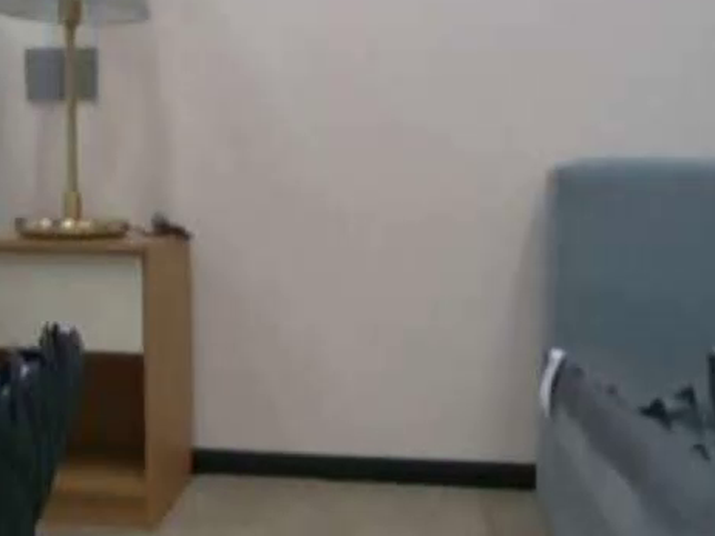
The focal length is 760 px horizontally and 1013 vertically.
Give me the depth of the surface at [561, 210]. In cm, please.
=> 161.4
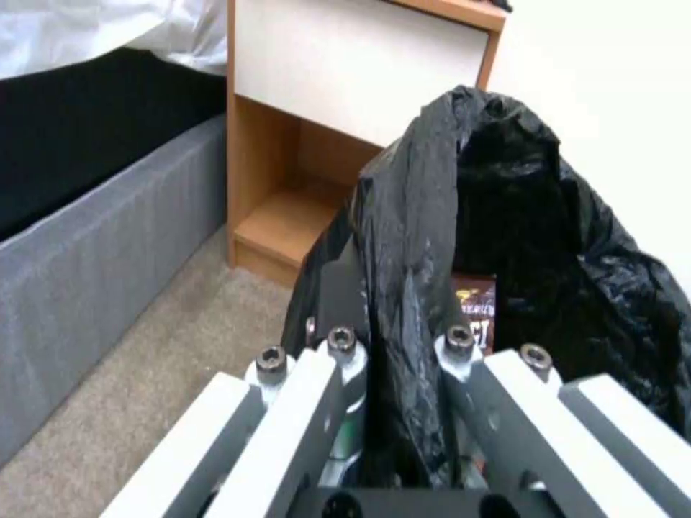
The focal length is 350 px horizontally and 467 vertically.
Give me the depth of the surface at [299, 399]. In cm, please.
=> 7.7
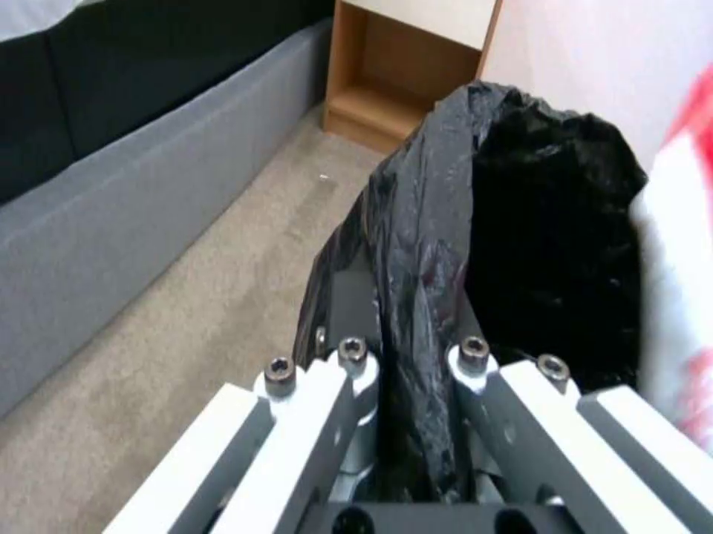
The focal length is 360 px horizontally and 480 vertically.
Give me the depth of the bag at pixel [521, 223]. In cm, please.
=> 19.9
